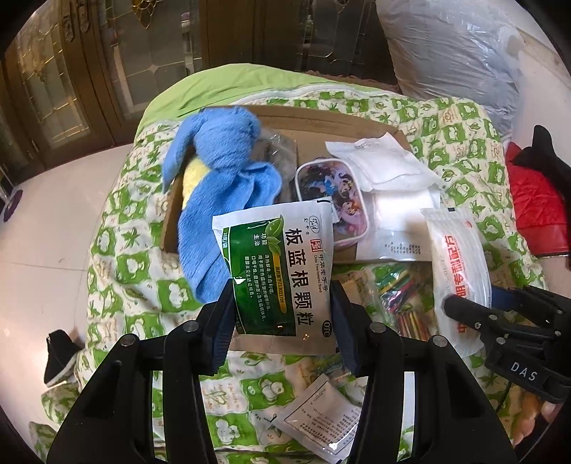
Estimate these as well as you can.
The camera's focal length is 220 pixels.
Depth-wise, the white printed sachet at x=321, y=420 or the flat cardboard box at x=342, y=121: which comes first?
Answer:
the white printed sachet
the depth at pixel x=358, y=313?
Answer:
8.6 centimetres
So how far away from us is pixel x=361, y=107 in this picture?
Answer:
32.8 centimetres
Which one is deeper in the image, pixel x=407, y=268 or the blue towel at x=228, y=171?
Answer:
pixel x=407, y=268
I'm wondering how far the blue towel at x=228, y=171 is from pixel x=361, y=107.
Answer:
29.8 centimetres
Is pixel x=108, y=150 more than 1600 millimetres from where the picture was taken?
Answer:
no
